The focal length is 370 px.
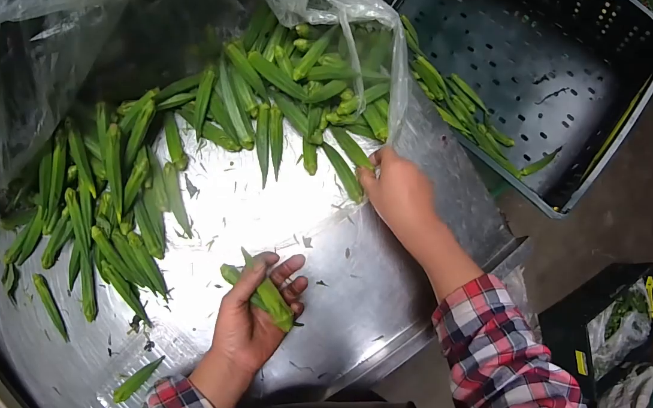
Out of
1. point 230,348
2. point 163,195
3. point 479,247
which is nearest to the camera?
point 230,348

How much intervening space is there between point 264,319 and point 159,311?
0.494 feet

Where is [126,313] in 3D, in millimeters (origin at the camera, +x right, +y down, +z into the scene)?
(-261, 141, 412)

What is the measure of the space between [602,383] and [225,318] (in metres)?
1.548

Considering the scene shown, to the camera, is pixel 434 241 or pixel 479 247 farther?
pixel 479 247

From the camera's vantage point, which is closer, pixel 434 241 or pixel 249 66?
pixel 434 241

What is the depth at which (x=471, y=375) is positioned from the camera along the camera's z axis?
31.8cm

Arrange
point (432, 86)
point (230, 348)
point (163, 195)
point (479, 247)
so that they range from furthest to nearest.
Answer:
point (432, 86) > point (479, 247) > point (163, 195) > point (230, 348)

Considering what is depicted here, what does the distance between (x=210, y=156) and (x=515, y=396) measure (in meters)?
0.435

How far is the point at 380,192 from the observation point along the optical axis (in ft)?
1.350

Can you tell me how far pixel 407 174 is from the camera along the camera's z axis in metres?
0.396

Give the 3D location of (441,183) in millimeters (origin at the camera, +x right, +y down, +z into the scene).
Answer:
(164, -29, 508)

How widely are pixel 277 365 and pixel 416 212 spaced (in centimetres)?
25.9

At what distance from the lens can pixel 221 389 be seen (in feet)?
1.059

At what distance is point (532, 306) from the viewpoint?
1300 millimetres

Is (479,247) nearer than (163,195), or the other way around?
(163,195)

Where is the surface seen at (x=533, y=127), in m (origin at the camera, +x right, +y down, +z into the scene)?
(0.452, -0.167, 0.707)

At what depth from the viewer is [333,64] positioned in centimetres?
43.7

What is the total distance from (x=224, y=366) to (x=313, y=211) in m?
0.221

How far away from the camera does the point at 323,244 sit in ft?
1.517

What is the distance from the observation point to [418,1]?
0.793 metres

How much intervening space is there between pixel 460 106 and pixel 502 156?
0.491ft

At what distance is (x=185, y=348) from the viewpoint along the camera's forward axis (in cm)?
41.8
